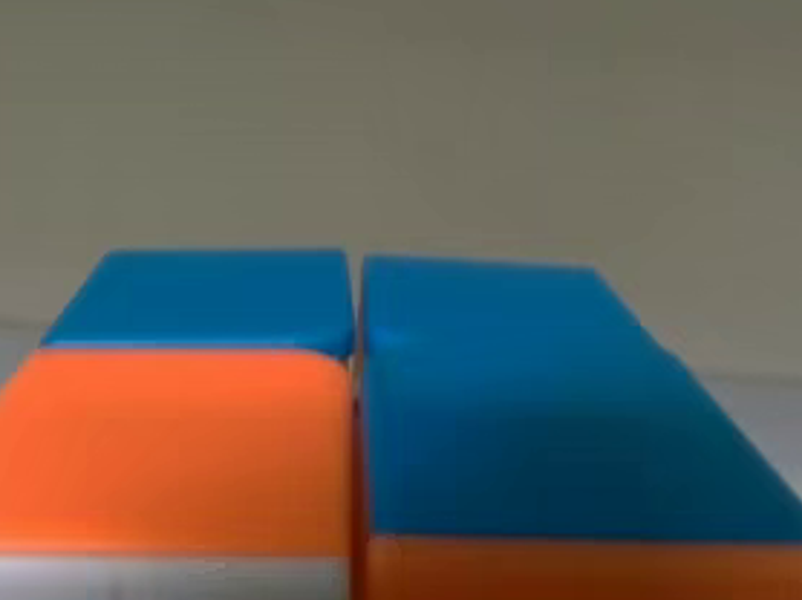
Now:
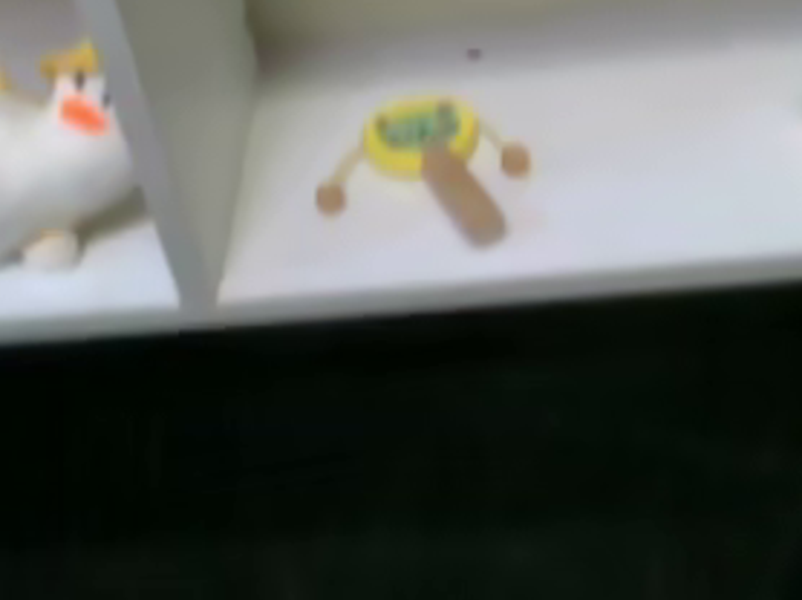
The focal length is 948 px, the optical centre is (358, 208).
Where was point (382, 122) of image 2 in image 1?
out of view
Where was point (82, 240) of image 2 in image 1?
out of view
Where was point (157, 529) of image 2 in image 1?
out of view
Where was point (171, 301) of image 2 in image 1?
out of view
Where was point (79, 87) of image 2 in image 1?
out of view
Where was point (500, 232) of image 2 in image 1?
out of view
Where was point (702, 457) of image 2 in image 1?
out of view
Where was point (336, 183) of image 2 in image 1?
out of view
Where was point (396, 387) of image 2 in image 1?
out of view
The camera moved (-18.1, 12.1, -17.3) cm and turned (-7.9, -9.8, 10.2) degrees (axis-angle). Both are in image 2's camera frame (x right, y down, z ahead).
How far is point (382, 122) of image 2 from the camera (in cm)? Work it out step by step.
Match in image 1: out of view, so can't triangulate
Depth ≈ 42.6 cm
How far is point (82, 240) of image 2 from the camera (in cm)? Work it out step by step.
Match in image 1: out of view, so can't triangulate
Depth ≈ 39.9 cm
